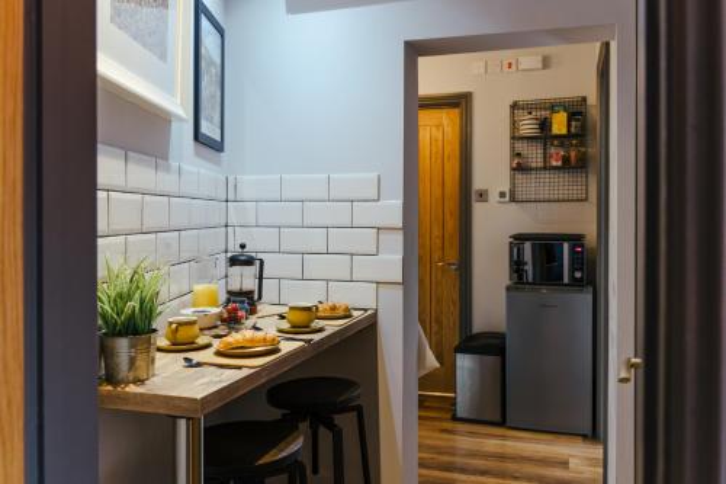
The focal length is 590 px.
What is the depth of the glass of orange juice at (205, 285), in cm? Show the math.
Edge pixels: (203, 256), (205, 307)
Actual span ≈ 19.3 cm
Span in the image = √((205 − 203)² + (307 − 256)²) = 51 px
Depth = focal length × actual span / span in the image = 590 × 19.3 / 51 = 223.3 cm
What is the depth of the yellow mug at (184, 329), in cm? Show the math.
Edge pixels: (165, 331), (200, 331)
Actual span ≈ 10.0 cm
Span in the image = 200 − 165 = 35 px
Depth = focal length × actual span / span in the image = 590 × 10.0 / 35 = 168.6 cm
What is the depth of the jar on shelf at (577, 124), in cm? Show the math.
Edge pixels: (577, 111), (577, 135)
Actual span ≈ 16.9 cm
Span in the image = 135 − 111 = 24 px
Depth = focal length × actual span / span in the image = 590 × 16.9 / 24 = 415.5 cm
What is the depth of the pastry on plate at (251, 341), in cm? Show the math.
Edge pixels: (217, 343), (279, 339)
Actual span ≈ 17.4 cm
Span in the image = √((279 − 217)² + (343 − 339)²) = 62 px
Depth = focal length × actual span / span in the image = 590 × 17.4 / 62 = 165.6 cm
